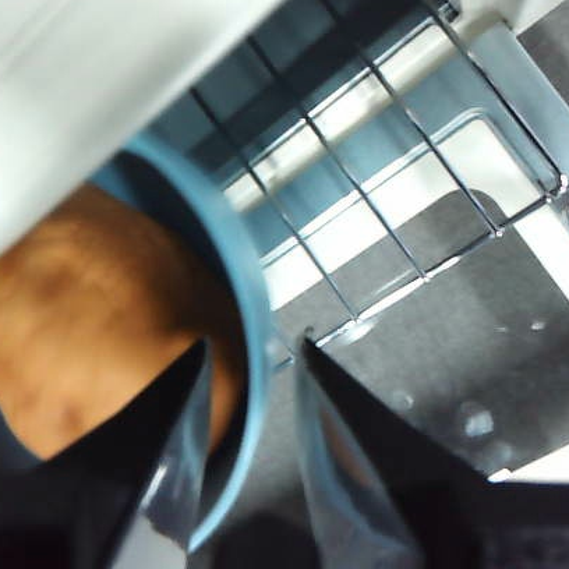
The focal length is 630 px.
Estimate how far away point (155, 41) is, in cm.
7.8
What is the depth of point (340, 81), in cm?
20.7
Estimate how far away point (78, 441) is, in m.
0.087
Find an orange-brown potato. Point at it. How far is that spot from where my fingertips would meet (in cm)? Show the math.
Where the fingertips would meet: at (258, 353), depth ≈ 13.4 cm
Orange-brown potato: at (91, 304), depth ≈ 14.1 cm
Forward = object depth - fingertip depth = 14.1 - 13.4 = 0.7 cm
Right of the fingertips ≈ -3.8 cm
Down from the fingertips ≈ -1.0 cm
Distance = √(forward² + right² + down²) = √(0.7² + (-3.8)² + (-1.0)²) = 4.0 cm
